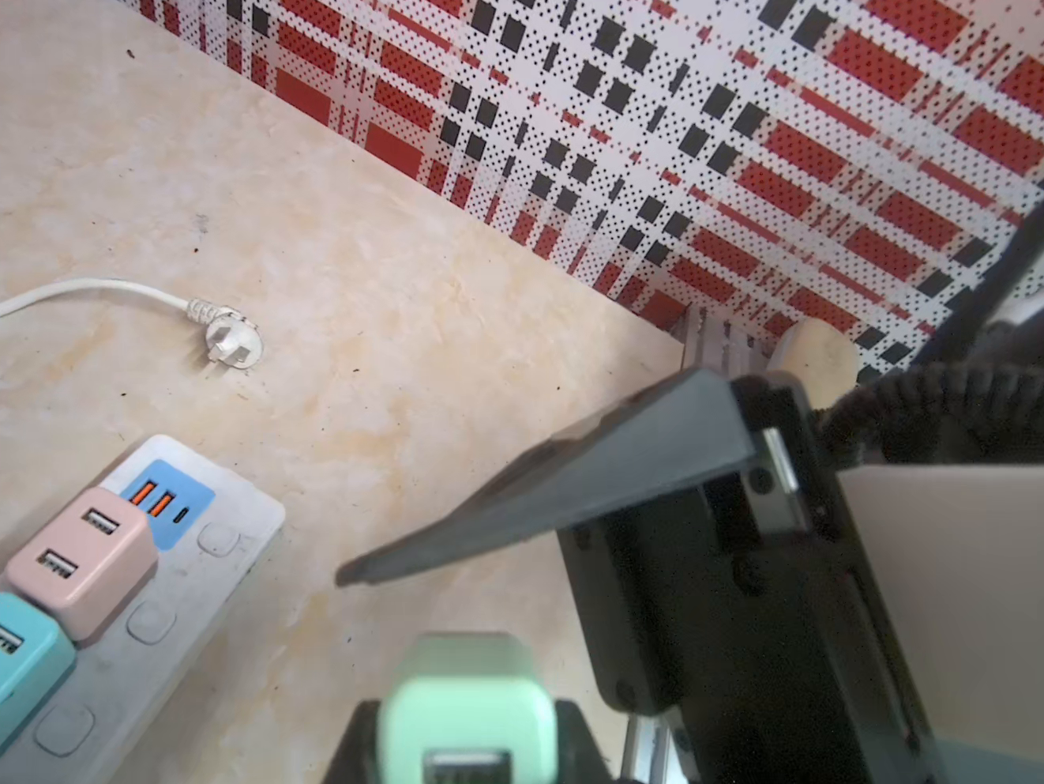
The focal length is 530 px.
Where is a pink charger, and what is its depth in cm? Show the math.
Pixel: (83, 563)
Endpoints: (49, 522), (128, 595)
Apparent span = √((128 - 49)² + (595 - 522)²) = 108 px
Actual span ≈ 3.9 cm
Depth = focal length × actual span / apparent span = 530 × 3.9 / 108 = 19.1 cm
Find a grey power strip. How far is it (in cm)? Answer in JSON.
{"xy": [189, 612], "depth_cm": 23.0}
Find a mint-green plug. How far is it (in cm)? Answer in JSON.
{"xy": [468, 752], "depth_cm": 7.4}
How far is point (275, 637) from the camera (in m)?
0.263
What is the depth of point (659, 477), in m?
0.099
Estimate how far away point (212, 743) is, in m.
0.232
